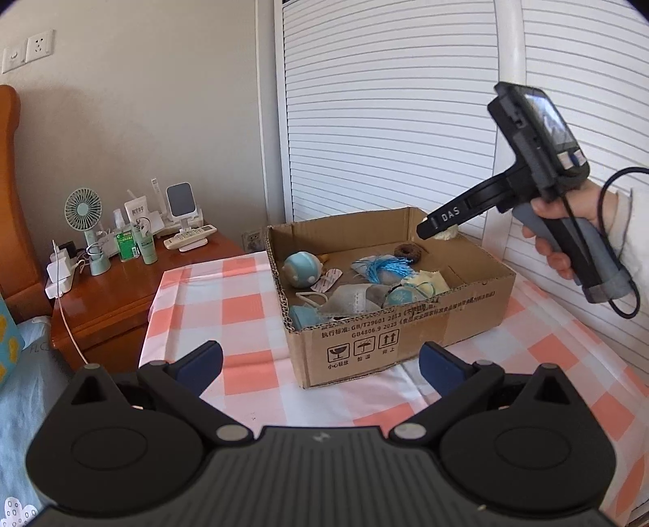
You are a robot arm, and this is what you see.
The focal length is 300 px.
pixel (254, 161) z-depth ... 999 mm
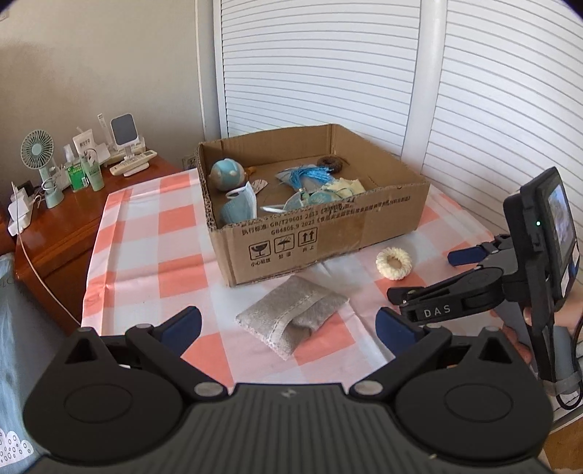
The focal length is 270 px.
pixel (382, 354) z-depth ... 217 mm
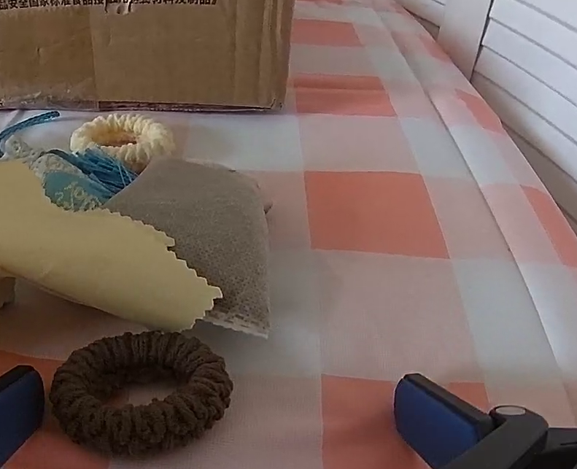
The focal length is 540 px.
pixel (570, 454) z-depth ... 82 mm
